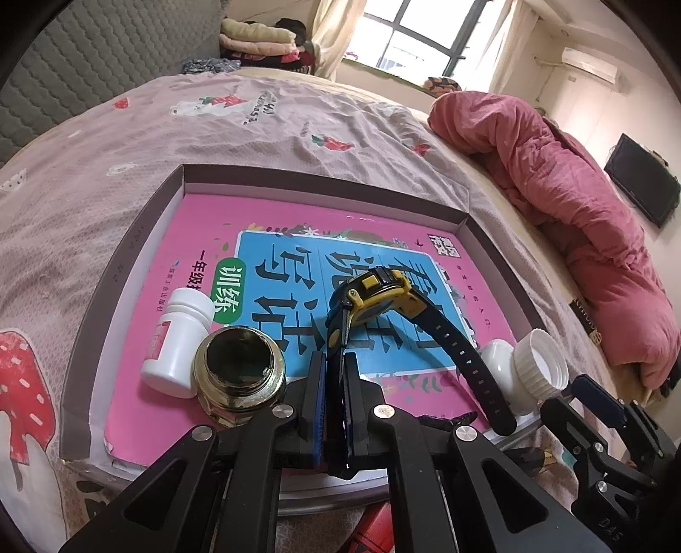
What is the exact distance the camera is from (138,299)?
0.12 metres

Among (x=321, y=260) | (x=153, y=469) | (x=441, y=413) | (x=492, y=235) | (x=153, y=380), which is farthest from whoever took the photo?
(x=492, y=235)

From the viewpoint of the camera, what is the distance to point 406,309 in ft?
0.49

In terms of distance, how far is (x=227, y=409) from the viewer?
3.35 inches

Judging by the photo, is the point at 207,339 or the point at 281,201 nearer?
the point at 207,339

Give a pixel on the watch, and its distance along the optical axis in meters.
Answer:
[375, 297], 0.127 meters

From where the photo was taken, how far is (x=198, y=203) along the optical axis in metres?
0.19

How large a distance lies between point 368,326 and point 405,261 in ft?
0.28

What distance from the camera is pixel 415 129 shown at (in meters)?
0.54

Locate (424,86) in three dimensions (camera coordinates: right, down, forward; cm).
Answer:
(95.8, -222.4, 208.9)

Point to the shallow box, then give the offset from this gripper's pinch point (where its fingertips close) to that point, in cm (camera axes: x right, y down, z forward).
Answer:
(128, 255), offset (-12.1, -5.6, -1.4)

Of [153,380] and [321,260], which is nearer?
[153,380]

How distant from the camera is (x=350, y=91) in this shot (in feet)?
3.45

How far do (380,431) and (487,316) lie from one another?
18.0 cm

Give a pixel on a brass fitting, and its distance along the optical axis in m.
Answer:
[238,374], 0.088 m

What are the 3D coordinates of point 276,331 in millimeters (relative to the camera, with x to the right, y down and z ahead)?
(-33, 22, 141)

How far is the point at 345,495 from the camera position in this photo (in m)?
0.07

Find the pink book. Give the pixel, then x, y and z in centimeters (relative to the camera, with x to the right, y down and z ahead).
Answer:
(150, 427), at (-8.4, 6.1, 8.5)

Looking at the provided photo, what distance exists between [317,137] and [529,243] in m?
0.47

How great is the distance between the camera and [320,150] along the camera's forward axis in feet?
1.10

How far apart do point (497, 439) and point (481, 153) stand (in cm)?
95.3
